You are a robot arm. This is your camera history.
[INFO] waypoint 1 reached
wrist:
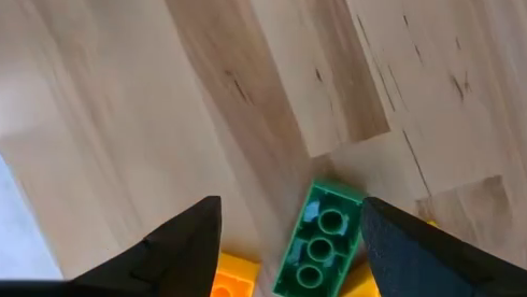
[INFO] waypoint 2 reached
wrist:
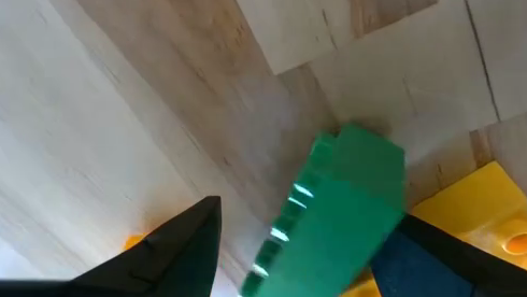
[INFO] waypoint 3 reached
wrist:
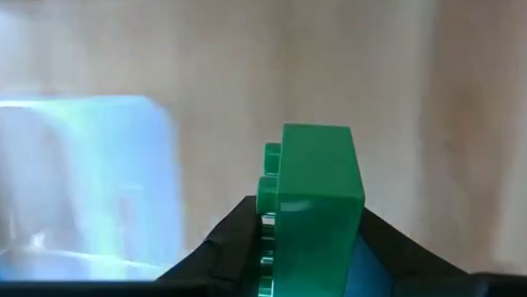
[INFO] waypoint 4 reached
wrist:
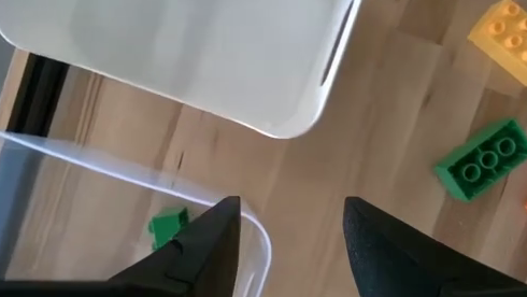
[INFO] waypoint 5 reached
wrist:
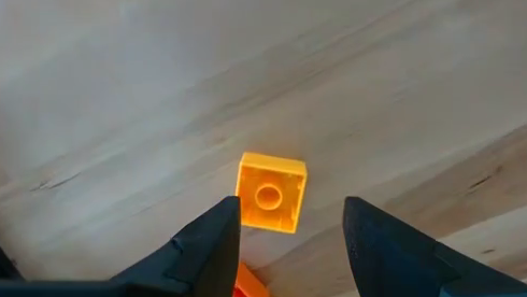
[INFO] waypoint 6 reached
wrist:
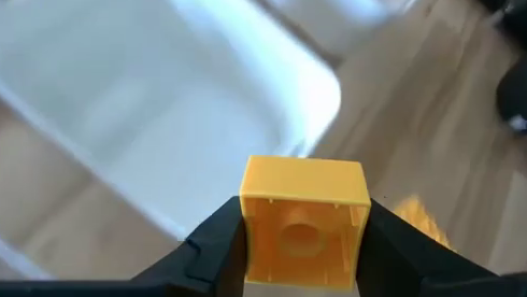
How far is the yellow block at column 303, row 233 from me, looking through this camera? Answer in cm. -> 9.0 centimeters.
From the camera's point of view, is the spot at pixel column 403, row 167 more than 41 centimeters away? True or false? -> False.
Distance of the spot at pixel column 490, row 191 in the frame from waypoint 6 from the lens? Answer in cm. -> 35.7 centimeters.
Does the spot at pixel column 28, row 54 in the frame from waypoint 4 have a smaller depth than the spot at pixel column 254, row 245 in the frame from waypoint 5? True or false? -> False.
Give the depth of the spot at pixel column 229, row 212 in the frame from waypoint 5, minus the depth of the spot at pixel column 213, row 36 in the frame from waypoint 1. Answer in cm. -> -9.8 centimeters.
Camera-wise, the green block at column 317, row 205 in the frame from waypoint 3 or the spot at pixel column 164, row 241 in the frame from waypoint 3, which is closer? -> The green block at column 317, row 205 in the frame from waypoint 3.
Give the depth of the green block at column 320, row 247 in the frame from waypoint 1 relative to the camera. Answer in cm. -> 17.7 centimeters.
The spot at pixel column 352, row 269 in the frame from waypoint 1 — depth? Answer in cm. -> 19.3 centimeters.
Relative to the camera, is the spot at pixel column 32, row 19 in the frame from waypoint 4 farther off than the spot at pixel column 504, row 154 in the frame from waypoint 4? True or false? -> False.
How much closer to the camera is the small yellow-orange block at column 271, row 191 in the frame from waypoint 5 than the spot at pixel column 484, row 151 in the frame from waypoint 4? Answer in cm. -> 8.9 centimeters.
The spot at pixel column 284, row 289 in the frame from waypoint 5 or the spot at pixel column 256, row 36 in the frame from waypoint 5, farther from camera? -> The spot at pixel column 284, row 289 in the frame from waypoint 5.
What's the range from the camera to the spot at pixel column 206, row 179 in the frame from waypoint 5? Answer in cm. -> 19.2 centimeters.
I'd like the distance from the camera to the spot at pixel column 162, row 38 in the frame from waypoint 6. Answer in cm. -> 28.3 centimeters.
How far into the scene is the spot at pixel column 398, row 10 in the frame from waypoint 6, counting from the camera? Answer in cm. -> 27.1 centimeters.
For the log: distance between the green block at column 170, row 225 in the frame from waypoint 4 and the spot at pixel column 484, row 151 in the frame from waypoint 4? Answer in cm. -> 23.9 centimeters.
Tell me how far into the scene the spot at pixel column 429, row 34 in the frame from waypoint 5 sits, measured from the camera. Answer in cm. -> 16.5 centimeters.
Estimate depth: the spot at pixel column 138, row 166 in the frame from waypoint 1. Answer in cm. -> 20.8 centimeters.
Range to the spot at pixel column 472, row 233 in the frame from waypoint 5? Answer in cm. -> 19.0 centimeters.
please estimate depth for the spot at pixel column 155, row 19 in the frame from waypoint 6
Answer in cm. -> 28.2 centimeters.
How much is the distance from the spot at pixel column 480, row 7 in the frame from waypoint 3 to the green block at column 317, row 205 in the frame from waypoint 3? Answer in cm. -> 13.9 centimeters.
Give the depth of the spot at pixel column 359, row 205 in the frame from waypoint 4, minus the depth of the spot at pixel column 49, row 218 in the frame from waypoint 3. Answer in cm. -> -16.5 centimeters.
